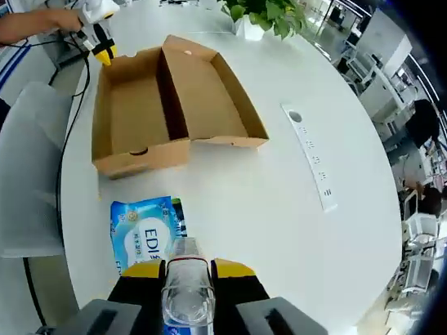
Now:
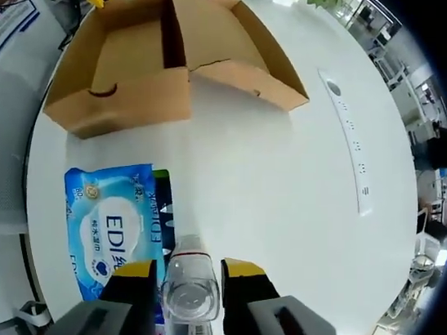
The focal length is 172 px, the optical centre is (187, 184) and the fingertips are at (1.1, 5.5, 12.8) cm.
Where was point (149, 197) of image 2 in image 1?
[173, 215]
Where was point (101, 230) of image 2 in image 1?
[142, 240]
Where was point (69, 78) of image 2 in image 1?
[100, 136]
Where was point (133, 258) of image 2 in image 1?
[164, 255]
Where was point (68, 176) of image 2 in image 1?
[113, 207]
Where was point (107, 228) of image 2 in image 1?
[146, 238]
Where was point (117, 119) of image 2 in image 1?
[143, 167]
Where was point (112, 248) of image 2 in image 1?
[150, 251]
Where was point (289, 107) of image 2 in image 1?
[257, 145]
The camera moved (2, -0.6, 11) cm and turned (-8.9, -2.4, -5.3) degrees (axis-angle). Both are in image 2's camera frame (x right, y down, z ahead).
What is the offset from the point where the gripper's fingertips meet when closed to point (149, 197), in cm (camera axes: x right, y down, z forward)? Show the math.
Match in image 1: (173, 215)
Lens distortion: small
With the camera's turn undone = (173, 215) rotated by (8.9, 2.4, 5.3) degrees = (179, 187)
Parallax in x = 179 - 149 = 30 px
Pixels from centre = 179 - 187 = -8 px
Depth = (focal length * move right - pixels from centre * move ahead) / parallax = (172 * 2 - (-8) * 11) / 30 = (344 - (-88)) / 30 = 432 / 30 = 14.4 cm
Right of the camera = (x - centre x) * depth / focal length = (149 - 187) * 14.4 / 172 = -3.2 cm
Down from the camera = (y - centre y) * depth / focal length = (197 - 184) * 14.4 / 172 = 1.1 cm
Offset = (right, down, depth) - fingertips = (-3.2, 1.1, 14.4) - (1.1, 5.5, 12.8) = (-4.3, -4.4, 1.6) cm
Is that point where the fingertips would close? no
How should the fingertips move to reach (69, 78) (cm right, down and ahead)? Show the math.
Match in image 1: (100, 136)
Lens distortion: too large to triangulate
Depth: about 15.2 cm
Right of the camera: about -15.5 cm
Down from the camera: about -13.8 cm
Offset = (right, down, depth) - fingertips = (-15.5, -13.8, 15.2) - (1.1, 5.5, 12.8) = (-16.6, -19.3, 2.4) cm
Is that point where the fingertips would close? no
